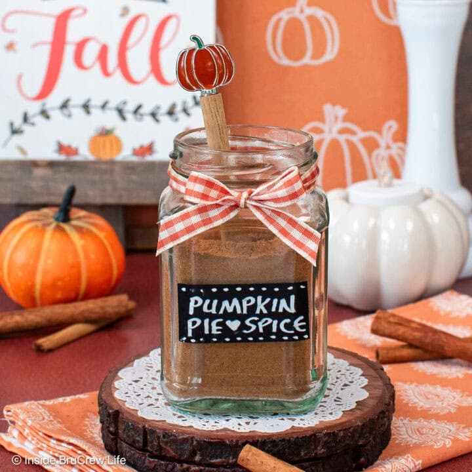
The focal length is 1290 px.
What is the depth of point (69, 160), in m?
0.949
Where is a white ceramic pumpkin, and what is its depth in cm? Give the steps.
Position in the image: (393, 250)
Edge pixels: (329, 262), (468, 236)
Size in pixels = sqrt((468 - 329)^2 + (262 - 236)^2) = 141 px
Real size: about 9.2 cm
Distance = focal length * real size / size in pixels = 1290 * 9.2 / 141 = 84.2 cm
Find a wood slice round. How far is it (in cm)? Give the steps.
Position in the image: (227, 444)
Edge pixels: (103, 442), (389, 426)
Size in pixels = sqrt((389 - 103)^2 + (442 - 426)^2) = 286 px
Real size: about 13.1 cm
Distance = focal length * real size / size in pixels = 1290 * 13.1 / 286 = 59.1 cm
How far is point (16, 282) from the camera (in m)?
0.828
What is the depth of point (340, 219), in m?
0.847
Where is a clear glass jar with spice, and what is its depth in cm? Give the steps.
Position in the image: (244, 273)
Edge pixels: (242, 411), (244, 126)
Size in pixels = sqrt((244 - 242)^2 + (411 - 126)^2) = 285 px
Real size: about 13.0 cm
Distance = focal length * real size / size in pixels = 1290 * 13.0 / 285 = 58.8 cm
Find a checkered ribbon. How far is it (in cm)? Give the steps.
Position in the image: (235, 200)
Edge pixels: (163, 219), (319, 233)
Size in pixels = sqrt((319 - 163)^2 + (233 - 219)^2) = 157 px
Real size: about 7.0 cm
Distance = focal length * real size / size in pixels = 1290 * 7.0 / 157 = 57.5 cm
